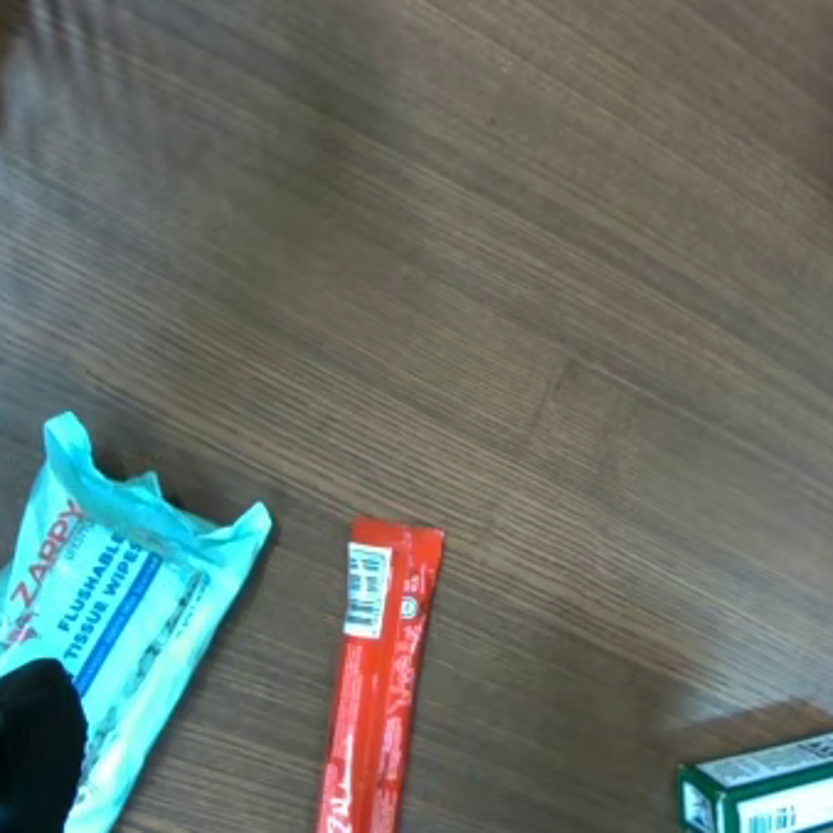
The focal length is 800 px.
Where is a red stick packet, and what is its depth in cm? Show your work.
Location: (395, 553)
Opposite edges: (335, 689), (413, 698)
Size in the image = √((413 - 335)² + (698 - 689)²) = 79 px
Physical size ≈ 2.8 cm
Depth = focal length × physical size / size in the image = 800 × 2.8 / 79 = 28.4 cm
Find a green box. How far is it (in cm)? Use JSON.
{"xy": [762, 797], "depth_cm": 30.8}
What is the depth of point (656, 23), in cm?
37.1
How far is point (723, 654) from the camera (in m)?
0.348
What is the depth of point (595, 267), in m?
0.347
